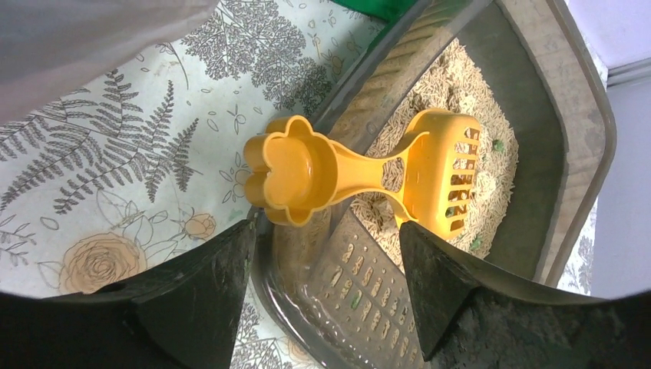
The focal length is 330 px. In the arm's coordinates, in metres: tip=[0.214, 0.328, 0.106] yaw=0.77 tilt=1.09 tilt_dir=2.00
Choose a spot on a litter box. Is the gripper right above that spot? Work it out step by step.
Litter box: at (328, 280)
Spot straight below the gripper: (302, 228)
Offset right in the picture: about 0.018 m
Offset up in the picture: about -0.029 m
Picture right, in the arm's axes = (cos(yaw), sin(yaw)) = (cos(0.77), sin(0.77)) = (0.718, 0.696)
Picture up, in the arm's axes = (-sin(yaw), cos(yaw)) = (-0.696, 0.718)
Move = offset right * picture right + offset up * picture up = 0.018 * (0.718, 0.696) + (-0.029) * (-0.696, 0.718) = (0.033, -0.008) m
Target = tip + move = (0.214, 0.328) + (0.033, -0.008) = (0.247, 0.320) m
Distance to move = sqrt(0.033^2 + (-0.008)^2) = 0.034 m
Lined up (within 0.02 m)? 0.034 >= 0.02, so no
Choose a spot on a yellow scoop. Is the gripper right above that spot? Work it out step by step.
Yellow scoop: at (310, 173)
Spot straight below the gripper: (302, 228)
Offset right in the picture: about -0.011 m (as if seen from straight overhead; perspective puts the point's pixel right of the landing spot)
Offset up in the picture: about 0.023 m
Picture right, in the arm's axes = (cos(yaw), sin(yaw)) = (cos(0.77), sin(0.77)) = (0.718, 0.696)
Picture up, in the arm's axes = (-sin(yaw), cos(yaw)) = (-0.696, 0.718)
Move = offset right * picture right + offset up * picture up = -0.011 * (0.718, 0.696) + 0.023 * (-0.696, 0.718) = (-0.024, 0.009) m
Target = tip + move = (0.214, 0.328) + (-0.024, 0.009) = (0.190, 0.337) m
Distance to move = sqrt((-0.024)^2 + 0.009^2) = 0.026 m
Lined up (within 0.02 m)? 0.026 >= 0.02, so no
